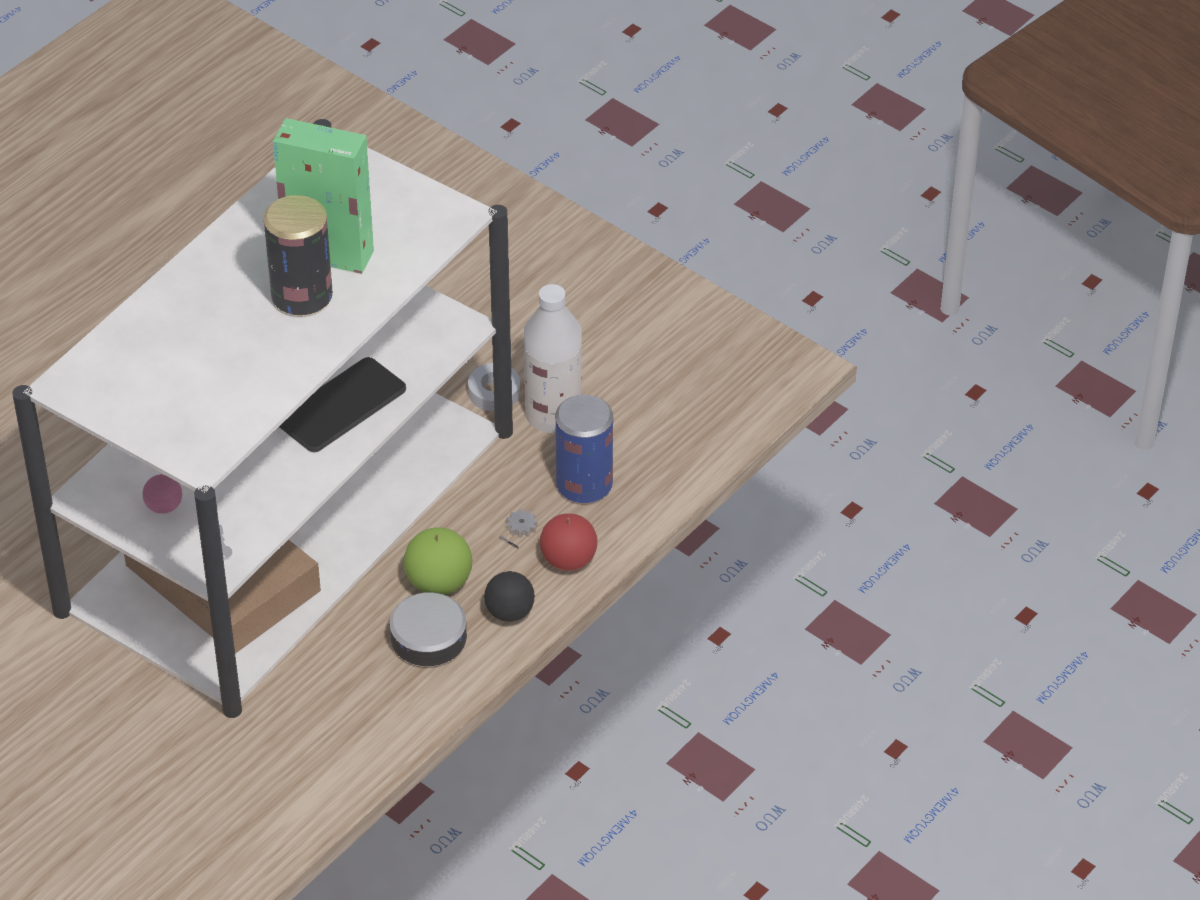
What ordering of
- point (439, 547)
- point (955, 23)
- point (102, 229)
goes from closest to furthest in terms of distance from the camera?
point (439, 547) < point (102, 229) < point (955, 23)

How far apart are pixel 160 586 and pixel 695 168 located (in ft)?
5.666

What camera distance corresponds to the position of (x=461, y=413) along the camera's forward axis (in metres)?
3.940

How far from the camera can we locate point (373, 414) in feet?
12.132

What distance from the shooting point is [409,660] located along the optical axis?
12.086ft

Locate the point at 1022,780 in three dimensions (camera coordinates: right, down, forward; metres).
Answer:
(0.561, 0.439, 4.421)

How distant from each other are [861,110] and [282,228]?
2019 mm

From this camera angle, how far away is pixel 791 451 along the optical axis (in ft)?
15.811

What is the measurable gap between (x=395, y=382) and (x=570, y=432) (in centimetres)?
20.8

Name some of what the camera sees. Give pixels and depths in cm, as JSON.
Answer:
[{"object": "can", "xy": [584, 448], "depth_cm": 377.8}, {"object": "ball", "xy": [162, 494], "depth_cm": 356.7}]

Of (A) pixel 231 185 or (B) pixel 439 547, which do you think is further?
(A) pixel 231 185

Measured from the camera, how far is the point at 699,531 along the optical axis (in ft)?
15.469

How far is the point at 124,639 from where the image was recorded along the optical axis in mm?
3706

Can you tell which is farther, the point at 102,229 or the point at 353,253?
the point at 102,229

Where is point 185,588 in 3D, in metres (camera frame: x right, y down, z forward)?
(-0.440, 0.147, 3.535)

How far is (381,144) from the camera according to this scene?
4.267 m

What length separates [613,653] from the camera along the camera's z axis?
4565mm

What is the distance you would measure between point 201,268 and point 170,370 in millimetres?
154
